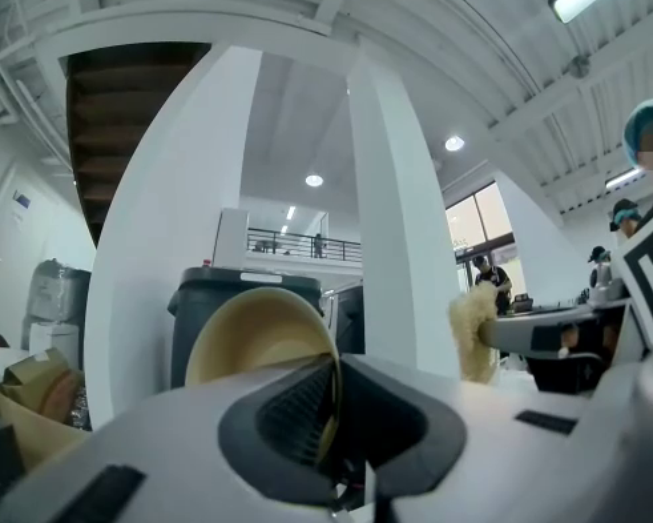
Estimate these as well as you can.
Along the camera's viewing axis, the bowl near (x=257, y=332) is 0.136 meters out.
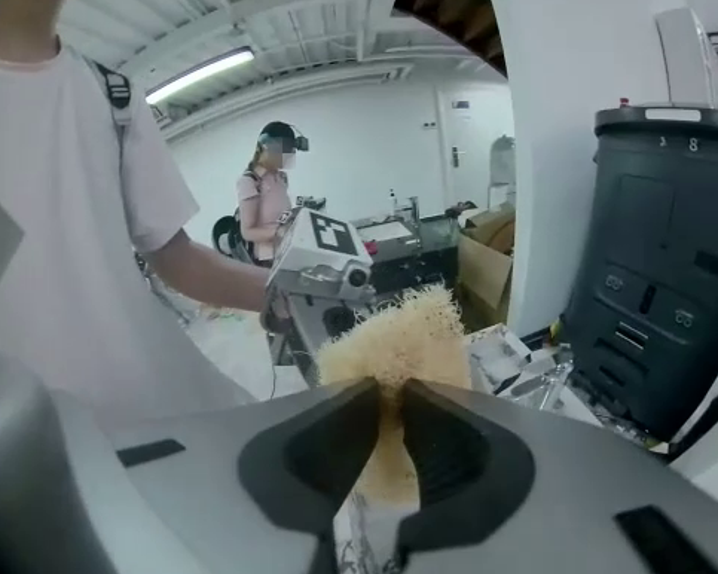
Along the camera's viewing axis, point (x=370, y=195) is 3.132 meters out.
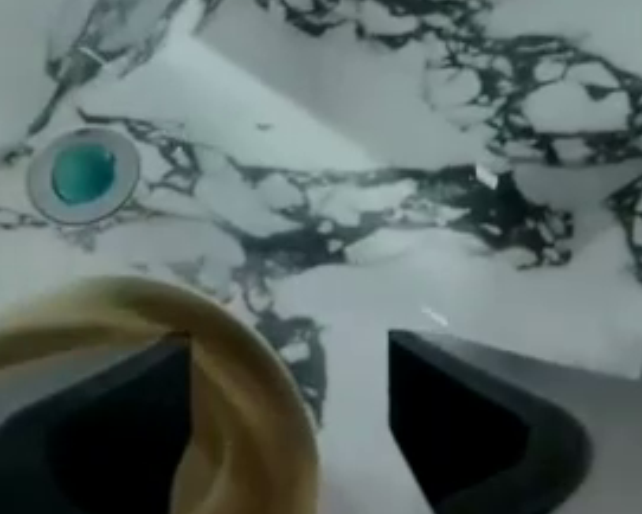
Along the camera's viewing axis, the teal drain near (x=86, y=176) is 0.154 meters out.
